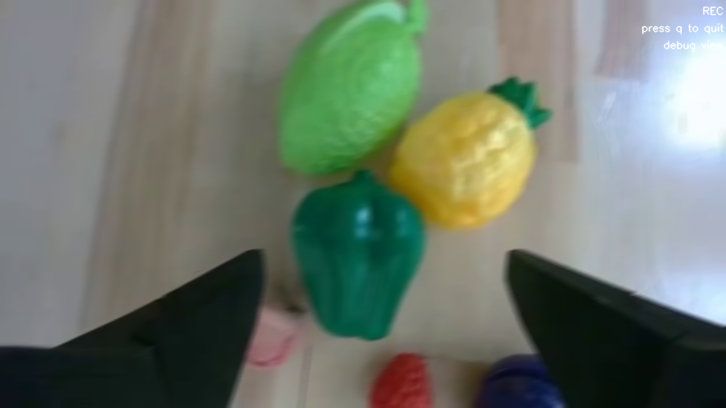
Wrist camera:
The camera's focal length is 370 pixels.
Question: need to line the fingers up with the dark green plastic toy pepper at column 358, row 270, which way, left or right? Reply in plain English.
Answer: To bring the tool in line with the dark green plastic toy pepper at column 358, row 270, nudge it left.

